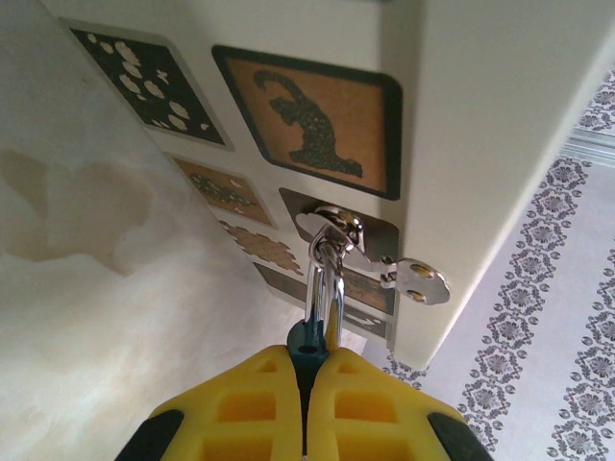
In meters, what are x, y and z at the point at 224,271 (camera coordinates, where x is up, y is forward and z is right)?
(-0.015, 0.151, -0.031)

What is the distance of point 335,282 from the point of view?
9.0cm

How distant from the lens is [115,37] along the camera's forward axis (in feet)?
0.206

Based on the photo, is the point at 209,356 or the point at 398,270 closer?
the point at 398,270

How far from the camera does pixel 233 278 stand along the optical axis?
0.159 metres

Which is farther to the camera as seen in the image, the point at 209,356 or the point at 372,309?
the point at 209,356

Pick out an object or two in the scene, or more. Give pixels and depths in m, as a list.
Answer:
- thin silvery shackle (326, 279): 0.090 m

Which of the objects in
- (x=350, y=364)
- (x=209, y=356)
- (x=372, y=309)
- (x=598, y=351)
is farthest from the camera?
(x=598, y=351)

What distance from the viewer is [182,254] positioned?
4.86 inches

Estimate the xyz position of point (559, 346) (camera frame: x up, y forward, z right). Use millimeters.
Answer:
(-182, 604, 418)

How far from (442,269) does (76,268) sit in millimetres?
84

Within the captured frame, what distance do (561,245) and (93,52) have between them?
755 mm

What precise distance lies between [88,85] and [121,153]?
0.056ft

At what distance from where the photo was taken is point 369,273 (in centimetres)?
9.8

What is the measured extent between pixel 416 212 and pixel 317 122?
0.023m

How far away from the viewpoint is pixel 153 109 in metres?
0.080

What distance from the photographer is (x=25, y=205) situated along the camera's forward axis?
0.075 meters

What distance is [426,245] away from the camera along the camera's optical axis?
2.85 inches
